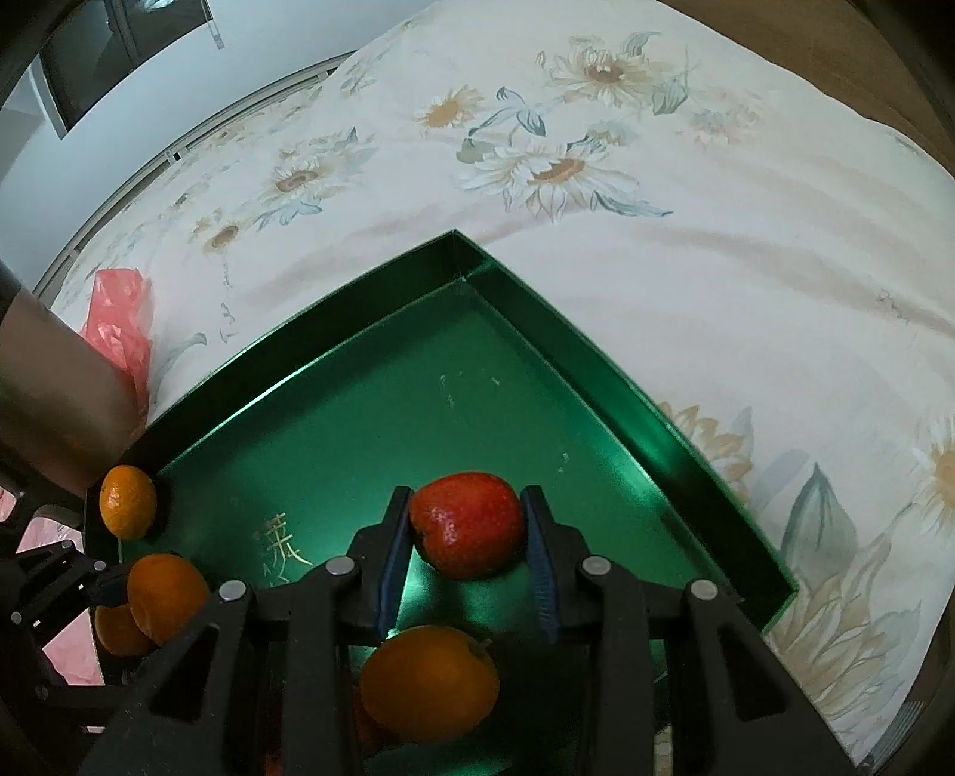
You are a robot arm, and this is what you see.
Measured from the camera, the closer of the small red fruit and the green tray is the small red fruit.
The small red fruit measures 3 centimeters across.
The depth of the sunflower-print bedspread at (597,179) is 22 centimeters.
